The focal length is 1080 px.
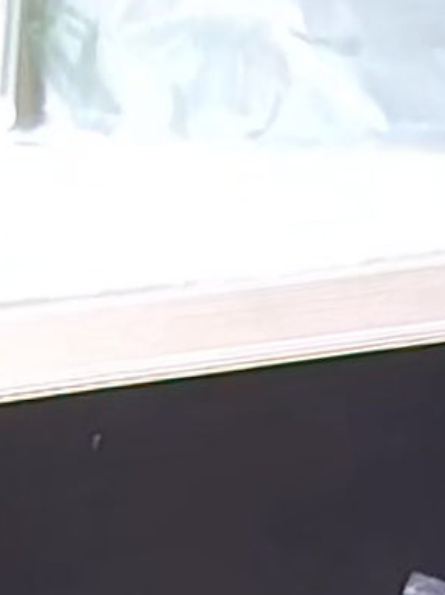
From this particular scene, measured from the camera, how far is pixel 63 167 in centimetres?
32.0

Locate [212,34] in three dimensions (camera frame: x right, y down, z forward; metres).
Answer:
(-0.003, -0.087, 0.367)

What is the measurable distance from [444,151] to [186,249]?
0.088m

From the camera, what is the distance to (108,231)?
0.311 metres

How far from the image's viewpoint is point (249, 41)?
1.196 feet

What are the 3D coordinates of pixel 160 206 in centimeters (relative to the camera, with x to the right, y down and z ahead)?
(-1.8, -2.6, 31.6)

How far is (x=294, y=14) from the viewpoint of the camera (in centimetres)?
37.7

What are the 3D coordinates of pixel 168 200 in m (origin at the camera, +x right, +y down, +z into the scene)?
(-0.016, -0.028, 0.317)

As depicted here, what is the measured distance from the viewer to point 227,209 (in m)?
0.316

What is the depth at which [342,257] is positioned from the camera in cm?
30.8

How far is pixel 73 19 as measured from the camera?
367 mm

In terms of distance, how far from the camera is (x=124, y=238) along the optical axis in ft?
1.016

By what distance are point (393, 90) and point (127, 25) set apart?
0.092 m

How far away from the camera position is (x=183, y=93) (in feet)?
1.128

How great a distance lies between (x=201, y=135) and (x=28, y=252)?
66 millimetres
